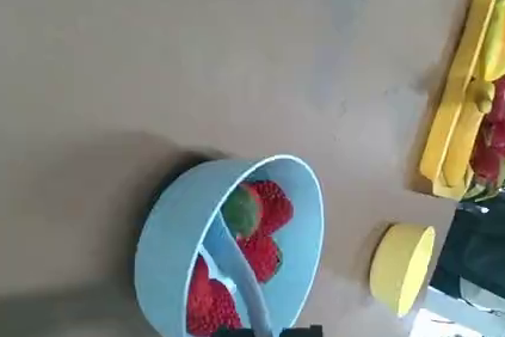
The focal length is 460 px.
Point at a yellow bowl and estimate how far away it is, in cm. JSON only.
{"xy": [404, 252], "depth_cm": 53.2}
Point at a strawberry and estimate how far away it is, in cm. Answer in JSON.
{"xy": [276, 204], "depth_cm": 25.5}
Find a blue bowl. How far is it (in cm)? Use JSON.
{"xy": [183, 215], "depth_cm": 20.1}
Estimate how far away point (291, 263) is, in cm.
28.9
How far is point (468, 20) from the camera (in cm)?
58.1
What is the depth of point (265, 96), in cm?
27.7
